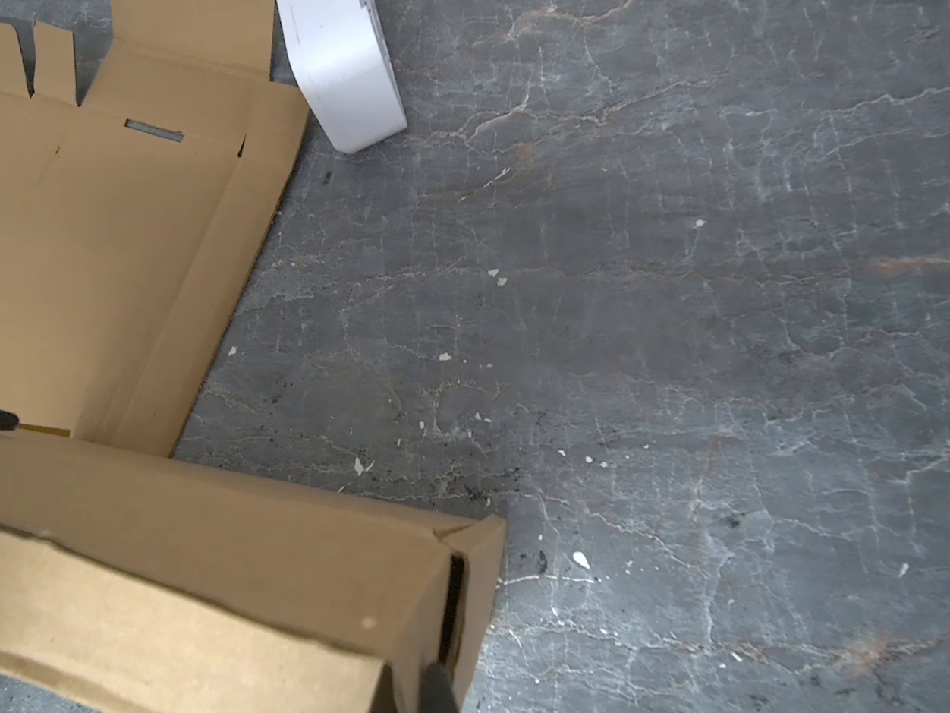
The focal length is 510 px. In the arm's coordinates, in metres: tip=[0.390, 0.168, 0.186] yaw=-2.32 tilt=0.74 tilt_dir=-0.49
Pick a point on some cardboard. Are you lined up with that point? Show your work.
Cardboard: pixel (21, 249)
Spot straight below the gripper: (490, 587)
Error right in the image ≈ -0.342 m
Error up in the image ≈ 0.223 m
Image right, in the arm's axes = (cos(yaw), sin(yaw)) = (cos(-2.32), sin(-2.32)) = (-0.681, -0.732)
Image up, in the arm's axes = (-sin(yaw), cos(yaw)) = (0.732, -0.681)
Move = error right * image right + error up * image up = -0.342 * (-0.681, -0.732) + 0.223 * (0.732, -0.681) = (0.396, 0.098) m
New position = tip + move = (0.390, 0.168) + (0.396, 0.098) = (0.786, 0.266) m
Distance to move = sqrt(0.396^2 + 0.098^2) = 0.408 m
Lined up (within 0.02 m)? 0.408 >= 0.02, so no
